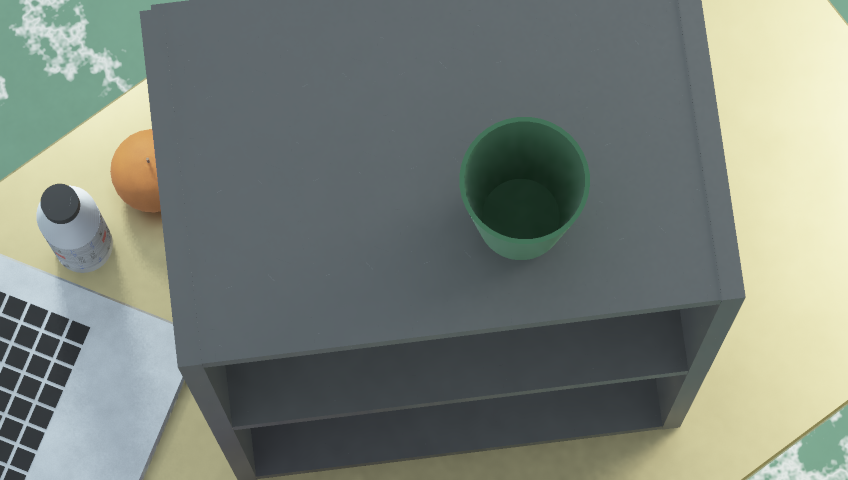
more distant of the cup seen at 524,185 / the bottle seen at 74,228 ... the bottle
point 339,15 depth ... 1.96 meters
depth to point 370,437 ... 2.45 meters
